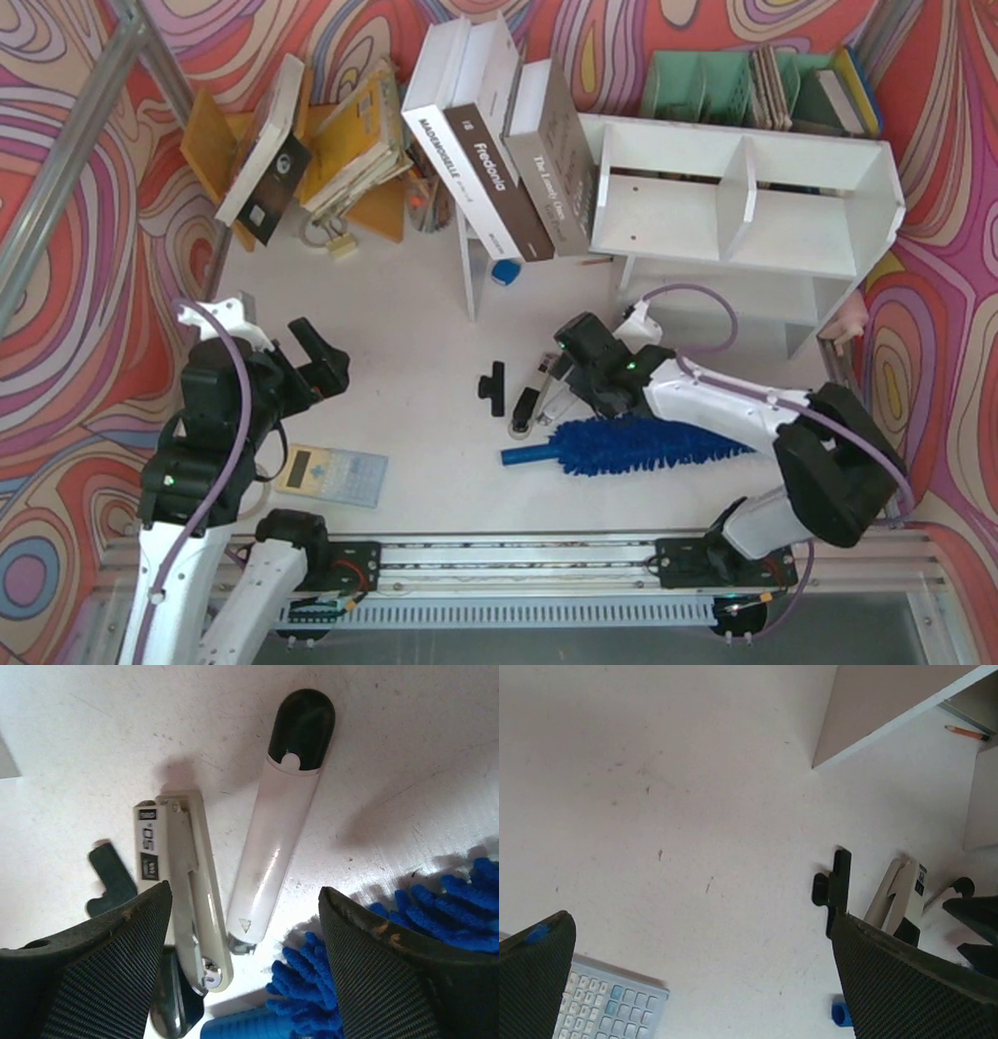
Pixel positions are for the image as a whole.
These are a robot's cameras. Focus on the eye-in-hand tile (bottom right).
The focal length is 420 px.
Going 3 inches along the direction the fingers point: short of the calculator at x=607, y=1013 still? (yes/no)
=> No
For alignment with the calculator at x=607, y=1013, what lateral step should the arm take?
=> Left: 3.2 inches
